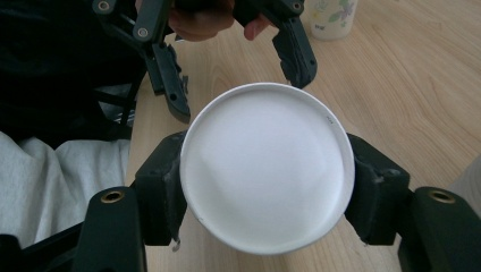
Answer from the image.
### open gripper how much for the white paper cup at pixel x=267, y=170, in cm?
Looks like 5.3 centimeters.

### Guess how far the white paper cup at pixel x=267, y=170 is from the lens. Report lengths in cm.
7.9 centimeters or so.

